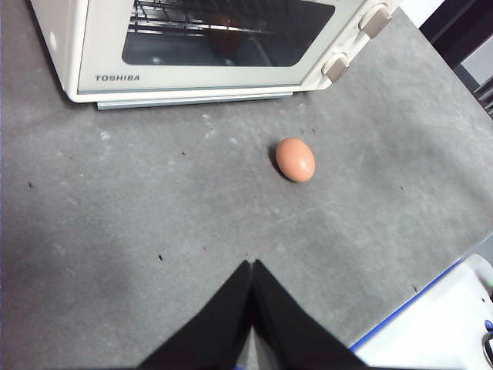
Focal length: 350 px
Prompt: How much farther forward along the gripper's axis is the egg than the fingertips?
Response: That'd be 0.308 m.

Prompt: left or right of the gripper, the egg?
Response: Going by the photo, right.

